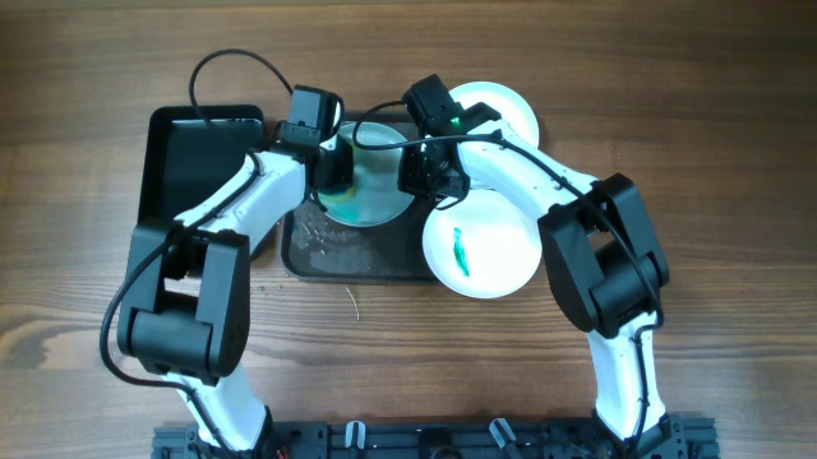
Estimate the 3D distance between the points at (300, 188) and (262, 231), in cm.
9.1
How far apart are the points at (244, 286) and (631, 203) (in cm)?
34.7
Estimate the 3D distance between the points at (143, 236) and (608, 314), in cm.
41.0
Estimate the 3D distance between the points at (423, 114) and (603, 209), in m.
0.300
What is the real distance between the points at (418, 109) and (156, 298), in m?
0.423
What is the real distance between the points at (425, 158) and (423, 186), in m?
0.045
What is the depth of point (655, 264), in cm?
53.7
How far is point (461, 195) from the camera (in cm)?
86.0
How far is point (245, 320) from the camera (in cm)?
51.7
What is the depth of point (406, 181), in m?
0.840
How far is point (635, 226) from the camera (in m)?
0.525
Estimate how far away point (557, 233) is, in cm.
50.7
